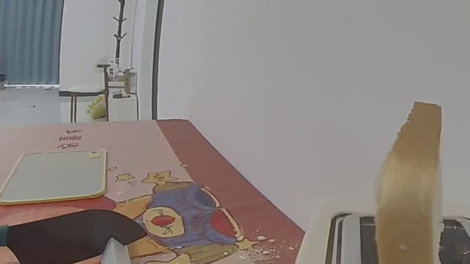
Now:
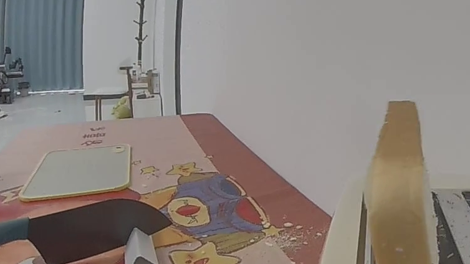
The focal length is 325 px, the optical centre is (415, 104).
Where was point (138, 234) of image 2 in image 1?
[114, 244]
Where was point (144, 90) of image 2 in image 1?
[121, 89]
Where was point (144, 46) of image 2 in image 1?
[123, 44]
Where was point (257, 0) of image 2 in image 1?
[237, 11]
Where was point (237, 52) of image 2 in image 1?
[216, 61]
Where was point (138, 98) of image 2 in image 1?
[114, 97]
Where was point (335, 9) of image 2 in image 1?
[314, 29]
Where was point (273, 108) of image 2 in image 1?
[250, 120]
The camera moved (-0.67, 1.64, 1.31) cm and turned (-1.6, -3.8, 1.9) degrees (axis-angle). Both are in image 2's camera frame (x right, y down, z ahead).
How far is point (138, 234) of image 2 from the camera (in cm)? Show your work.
Same point in image 1: (114, 244)
Lens distortion: too large to triangulate
Depth ≈ 28.1 cm
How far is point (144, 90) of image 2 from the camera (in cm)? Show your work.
Same point in image 1: (121, 89)
Lens distortion: too large to triangulate
Depth ≈ 282.3 cm
